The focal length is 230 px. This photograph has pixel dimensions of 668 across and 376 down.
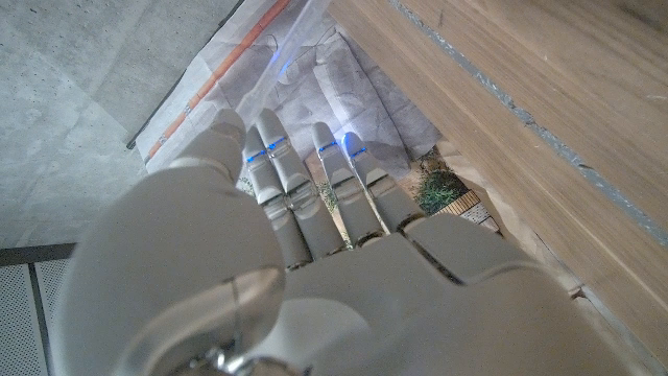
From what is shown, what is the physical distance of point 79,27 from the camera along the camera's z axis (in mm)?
651

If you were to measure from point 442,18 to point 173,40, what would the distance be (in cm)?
90.0

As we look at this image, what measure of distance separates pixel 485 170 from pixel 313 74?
48.1 cm

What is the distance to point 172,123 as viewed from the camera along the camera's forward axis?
2.911 feet

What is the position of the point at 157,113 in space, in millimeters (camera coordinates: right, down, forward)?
(-683, -292, 930)

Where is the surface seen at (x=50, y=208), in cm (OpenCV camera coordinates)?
(-120.5, 6.0, 101.5)

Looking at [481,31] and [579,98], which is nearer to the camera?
[579,98]

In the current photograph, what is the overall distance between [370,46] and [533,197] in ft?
1.379

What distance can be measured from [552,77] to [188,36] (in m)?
1.003

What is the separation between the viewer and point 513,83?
0.226 meters

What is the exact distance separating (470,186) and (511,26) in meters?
0.351

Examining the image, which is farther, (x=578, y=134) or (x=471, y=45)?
(x=471, y=45)

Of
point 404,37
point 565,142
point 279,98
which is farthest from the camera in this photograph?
point 279,98

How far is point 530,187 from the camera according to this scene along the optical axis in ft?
1.100

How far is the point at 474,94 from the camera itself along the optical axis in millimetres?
297

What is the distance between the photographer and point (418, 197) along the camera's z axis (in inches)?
19.88

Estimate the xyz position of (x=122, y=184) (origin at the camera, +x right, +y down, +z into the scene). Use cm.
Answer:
(-99.1, -4.0, 112.5)

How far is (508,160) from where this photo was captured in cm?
33.6

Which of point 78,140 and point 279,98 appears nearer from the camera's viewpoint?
point 279,98

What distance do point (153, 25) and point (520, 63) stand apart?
97.3 cm

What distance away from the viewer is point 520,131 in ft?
0.877

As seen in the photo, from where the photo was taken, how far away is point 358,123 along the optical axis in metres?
0.611

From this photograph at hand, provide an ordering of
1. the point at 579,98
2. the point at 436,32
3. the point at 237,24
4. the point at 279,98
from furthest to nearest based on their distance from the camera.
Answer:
the point at 237,24, the point at 279,98, the point at 436,32, the point at 579,98
